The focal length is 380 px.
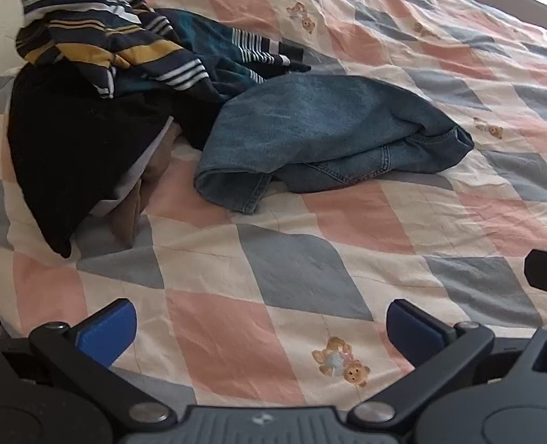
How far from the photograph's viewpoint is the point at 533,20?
1.280m

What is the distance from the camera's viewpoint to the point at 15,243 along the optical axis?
0.503 meters

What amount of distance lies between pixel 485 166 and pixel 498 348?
2.052 feet

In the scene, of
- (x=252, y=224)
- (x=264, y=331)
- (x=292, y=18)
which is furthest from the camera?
(x=292, y=18)

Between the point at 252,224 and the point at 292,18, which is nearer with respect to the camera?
the point at 252,224

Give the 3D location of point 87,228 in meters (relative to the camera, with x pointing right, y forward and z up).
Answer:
(-0.274, 0.518, -0.011)

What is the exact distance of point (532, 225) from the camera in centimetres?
52.1

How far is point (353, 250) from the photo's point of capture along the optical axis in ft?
1.702

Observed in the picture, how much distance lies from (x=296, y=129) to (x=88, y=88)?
31.4 centimetres

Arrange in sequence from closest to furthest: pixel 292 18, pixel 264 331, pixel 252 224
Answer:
pixel 264 331 < pixel 252 224 < pixel 292 18

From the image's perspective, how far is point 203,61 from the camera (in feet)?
1.960

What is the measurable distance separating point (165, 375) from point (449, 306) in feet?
1.216

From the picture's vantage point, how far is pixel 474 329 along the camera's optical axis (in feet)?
0.295

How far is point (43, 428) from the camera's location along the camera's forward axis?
50 mm

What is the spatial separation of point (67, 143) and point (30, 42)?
0.745 ft

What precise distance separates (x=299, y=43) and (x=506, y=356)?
80.2 centimetres

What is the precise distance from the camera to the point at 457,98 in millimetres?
705

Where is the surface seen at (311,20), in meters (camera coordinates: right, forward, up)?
(0.087, 0.765, 0.448)

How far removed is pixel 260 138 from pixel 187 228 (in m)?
0.164

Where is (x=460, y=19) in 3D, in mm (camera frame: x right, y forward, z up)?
(541, 883, 572)

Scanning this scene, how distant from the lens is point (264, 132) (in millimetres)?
527

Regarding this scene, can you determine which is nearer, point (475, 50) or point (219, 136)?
point (219, 136)

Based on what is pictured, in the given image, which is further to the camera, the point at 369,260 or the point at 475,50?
the point at 475,50
